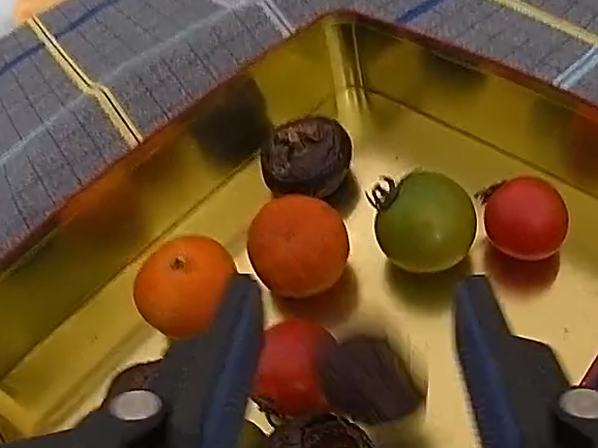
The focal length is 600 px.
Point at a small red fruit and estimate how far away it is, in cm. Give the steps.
Location: (524, 209)
Edges: (526, 176), (526, 259)
Size in the image = 259 - 176 = 83 px
Actual size ~ 3.0 cm
Depth = focal length * actual size / size in the image = 600 * 3.0 / 83 = 21.7 cm
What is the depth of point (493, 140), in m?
0.255
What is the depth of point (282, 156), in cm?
24.6
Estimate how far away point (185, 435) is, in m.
0.070
